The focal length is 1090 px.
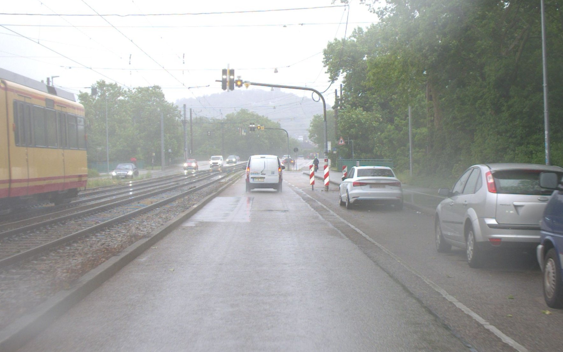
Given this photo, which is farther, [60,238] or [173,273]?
[60,238]

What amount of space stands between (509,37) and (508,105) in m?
2.89

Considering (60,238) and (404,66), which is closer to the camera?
(60,238)

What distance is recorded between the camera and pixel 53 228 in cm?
2414

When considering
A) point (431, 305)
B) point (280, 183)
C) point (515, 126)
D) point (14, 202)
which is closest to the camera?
point (431, 305)

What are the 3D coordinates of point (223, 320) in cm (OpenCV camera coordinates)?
(-56, 137, 1039)

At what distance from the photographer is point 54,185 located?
100 ft

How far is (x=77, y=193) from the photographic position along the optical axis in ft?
117

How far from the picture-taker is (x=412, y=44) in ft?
165

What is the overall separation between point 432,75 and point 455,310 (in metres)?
37.8

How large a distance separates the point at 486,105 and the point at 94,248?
88.6 feet

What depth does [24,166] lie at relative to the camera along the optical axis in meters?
27.0

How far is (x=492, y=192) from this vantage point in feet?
49.5

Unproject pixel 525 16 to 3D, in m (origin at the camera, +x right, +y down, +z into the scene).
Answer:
(9.07, -5.91, 40.55)

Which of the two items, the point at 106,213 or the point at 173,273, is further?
the point at 106,213

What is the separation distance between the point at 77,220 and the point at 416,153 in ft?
157

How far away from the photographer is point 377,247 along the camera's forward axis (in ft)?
62.3

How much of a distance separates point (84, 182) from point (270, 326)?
25.9 meters

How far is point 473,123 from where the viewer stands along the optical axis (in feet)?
149

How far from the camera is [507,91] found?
42.2 m

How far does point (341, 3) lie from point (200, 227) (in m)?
36.3

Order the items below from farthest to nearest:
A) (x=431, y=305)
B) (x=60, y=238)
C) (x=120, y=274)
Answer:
(x=60, y=238)
(x=120, y=274)
(x=431, y=305)

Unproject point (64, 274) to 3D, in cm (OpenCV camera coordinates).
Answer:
(-277, 125, 1387)
